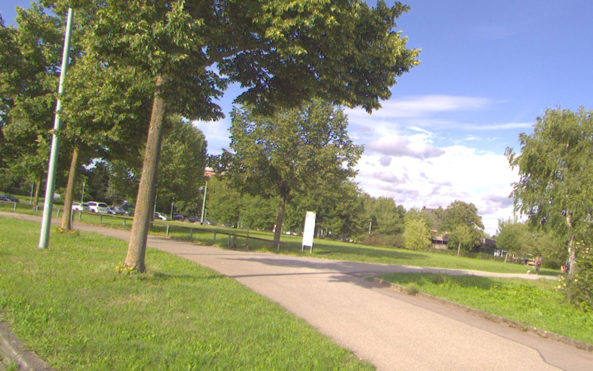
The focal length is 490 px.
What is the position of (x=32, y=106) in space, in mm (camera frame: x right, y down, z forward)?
(-8319, -2341, 17213)

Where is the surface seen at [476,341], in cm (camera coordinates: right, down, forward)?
(278, 230, 717)

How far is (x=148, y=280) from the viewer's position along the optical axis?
9604 millimetres

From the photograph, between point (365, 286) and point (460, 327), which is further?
point (365, 286)

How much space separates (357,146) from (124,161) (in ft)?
32.7

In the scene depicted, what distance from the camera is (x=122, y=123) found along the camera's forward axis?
38.5ft

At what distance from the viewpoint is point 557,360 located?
6.48m

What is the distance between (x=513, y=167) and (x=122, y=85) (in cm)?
2871

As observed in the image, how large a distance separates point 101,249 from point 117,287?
8230 millimetres

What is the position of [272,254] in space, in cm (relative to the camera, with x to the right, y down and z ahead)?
(-98, 286, 2111)

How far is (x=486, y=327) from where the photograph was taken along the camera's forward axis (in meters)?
8.45

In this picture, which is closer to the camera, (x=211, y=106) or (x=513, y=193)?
(x=211, y=106)

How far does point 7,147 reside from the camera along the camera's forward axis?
2766 cm

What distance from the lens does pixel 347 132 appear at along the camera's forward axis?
77.1ft

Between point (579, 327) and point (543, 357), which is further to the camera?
point (579, 327)

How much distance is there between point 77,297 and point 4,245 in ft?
24.4

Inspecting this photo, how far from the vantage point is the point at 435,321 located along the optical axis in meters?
8.56

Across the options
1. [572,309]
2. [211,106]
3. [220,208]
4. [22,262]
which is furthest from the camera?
[220,208]

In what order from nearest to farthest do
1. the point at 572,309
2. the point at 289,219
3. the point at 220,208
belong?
the point at 572,309 < the point at 289,219 < the point at 220,208

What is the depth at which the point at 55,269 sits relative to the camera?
10.1 meters

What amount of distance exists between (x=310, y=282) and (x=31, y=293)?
6602 millimetres

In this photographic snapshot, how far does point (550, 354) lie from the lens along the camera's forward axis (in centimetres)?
681

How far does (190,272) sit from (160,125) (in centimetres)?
371
